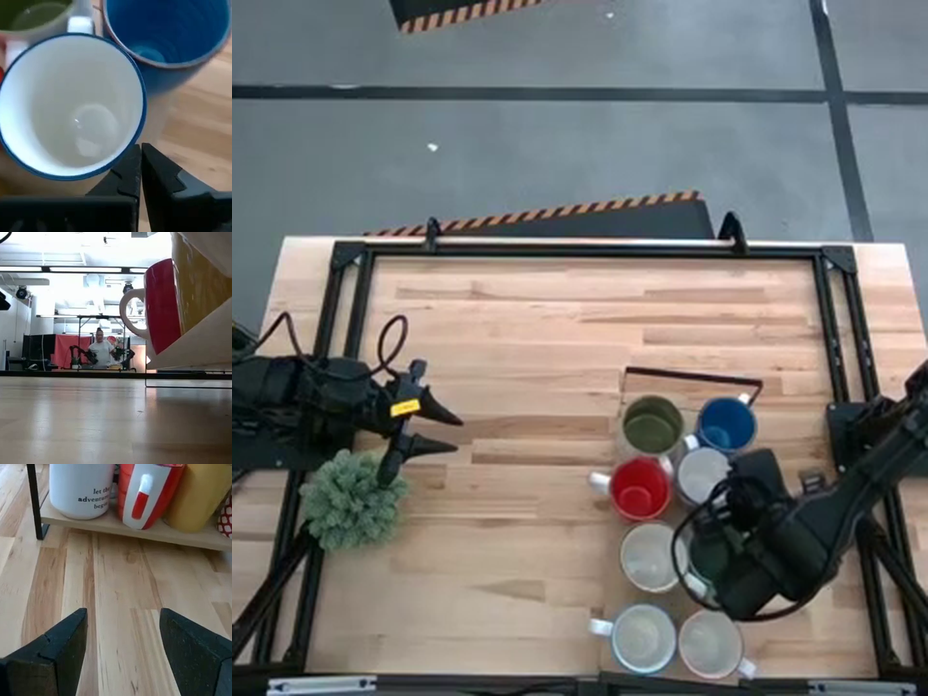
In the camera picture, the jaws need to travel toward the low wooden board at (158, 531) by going up.
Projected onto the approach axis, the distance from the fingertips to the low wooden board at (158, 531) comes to 11 in.
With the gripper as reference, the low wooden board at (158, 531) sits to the right.
